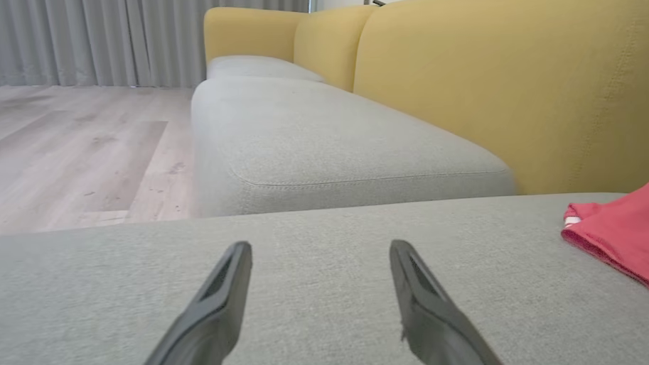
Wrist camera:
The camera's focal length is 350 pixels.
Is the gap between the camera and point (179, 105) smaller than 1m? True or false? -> False.
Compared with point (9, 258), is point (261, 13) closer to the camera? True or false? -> False.
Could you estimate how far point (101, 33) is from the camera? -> 2.95m.
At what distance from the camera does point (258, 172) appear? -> 0.51m.
